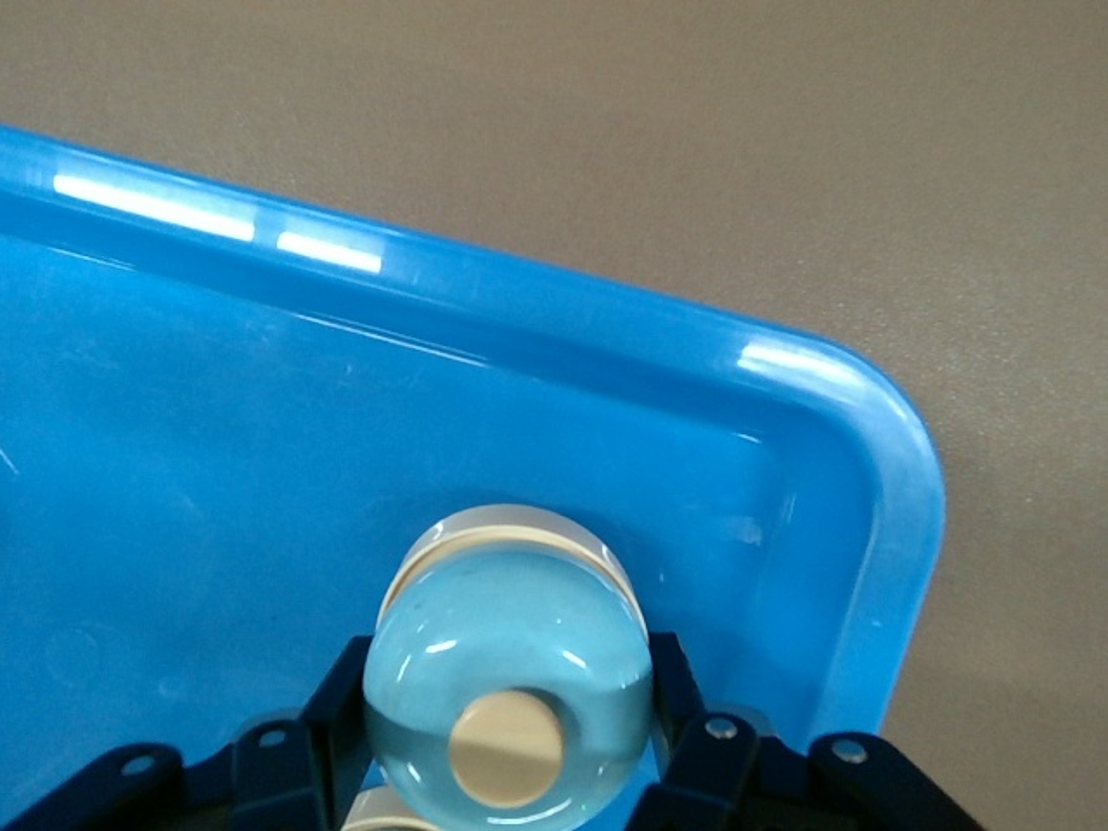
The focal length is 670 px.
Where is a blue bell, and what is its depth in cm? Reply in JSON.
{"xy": [511, 679], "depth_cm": 11.4}
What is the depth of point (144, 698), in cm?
18.2
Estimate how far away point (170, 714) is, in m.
0.181
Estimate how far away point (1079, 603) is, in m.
0.157
